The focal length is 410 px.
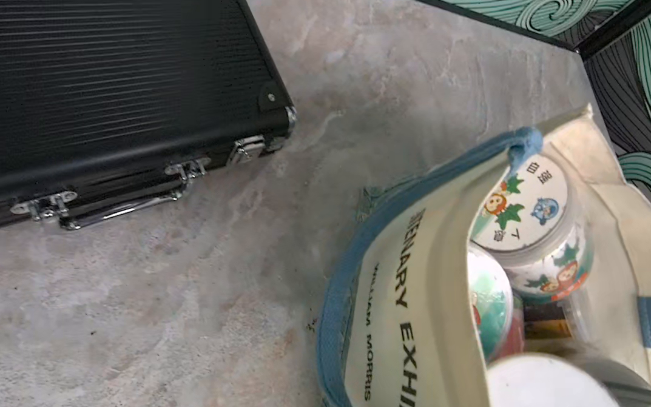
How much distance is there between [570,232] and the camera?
25.6 centimetres

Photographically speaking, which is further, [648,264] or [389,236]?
[648,264]

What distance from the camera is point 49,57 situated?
0.991 feet

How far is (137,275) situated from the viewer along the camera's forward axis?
33.4cm

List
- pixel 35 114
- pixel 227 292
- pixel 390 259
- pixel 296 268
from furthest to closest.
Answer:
1. pixel 296 268
2. pixel 227 292
3. pixel 35 114
4. pixel 390 259

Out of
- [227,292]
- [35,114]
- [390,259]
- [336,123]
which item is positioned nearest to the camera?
[390,259]

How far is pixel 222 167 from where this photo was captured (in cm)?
37.9

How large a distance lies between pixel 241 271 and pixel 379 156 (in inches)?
8.22

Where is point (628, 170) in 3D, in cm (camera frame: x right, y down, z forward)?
(60.0, -6.2, 74.8)

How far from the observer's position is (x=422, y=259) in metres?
0.202

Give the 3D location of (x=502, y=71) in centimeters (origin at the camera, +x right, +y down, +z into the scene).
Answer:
(29.3, -20.3, 65.0)

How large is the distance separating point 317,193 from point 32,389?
0.263 metres

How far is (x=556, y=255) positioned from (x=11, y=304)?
0.371 m

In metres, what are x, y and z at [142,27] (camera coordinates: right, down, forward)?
(-0.140, -0.128, 0.340)

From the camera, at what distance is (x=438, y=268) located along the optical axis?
189 mm

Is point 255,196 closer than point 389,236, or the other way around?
point 389,236

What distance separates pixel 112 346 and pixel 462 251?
0.263 m

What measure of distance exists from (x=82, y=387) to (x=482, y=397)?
0.272 metres

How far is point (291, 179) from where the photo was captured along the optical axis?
0.420 meters

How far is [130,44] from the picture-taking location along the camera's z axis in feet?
1.084

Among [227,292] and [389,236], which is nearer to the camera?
[389,236]

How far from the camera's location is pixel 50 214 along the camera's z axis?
0.291 m

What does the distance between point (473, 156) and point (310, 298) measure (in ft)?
0.699
